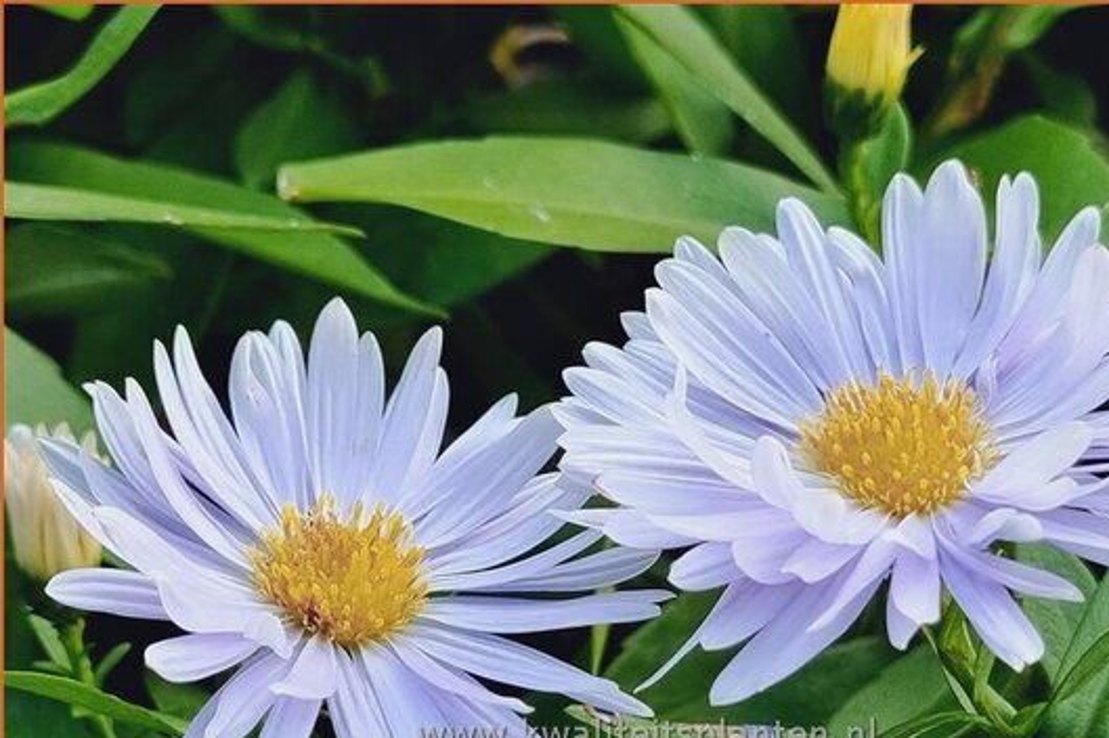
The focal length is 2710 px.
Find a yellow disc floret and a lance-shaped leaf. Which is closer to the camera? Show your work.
Yellow disc floret: pixel (900, 443), depth: about 15.9 cm
Lance-shaped leaf: pixel (560, 191), depth: about 19.2 cm
Depths: 15.9 < 19.2
Closer to the camera: yellow disc floret
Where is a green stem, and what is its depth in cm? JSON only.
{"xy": [1007, 726], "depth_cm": 15.8}
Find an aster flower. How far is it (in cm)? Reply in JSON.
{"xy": [900, 420], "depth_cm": 16.2}
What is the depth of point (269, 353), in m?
0.167
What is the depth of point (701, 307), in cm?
16.5
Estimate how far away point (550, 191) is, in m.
0.191
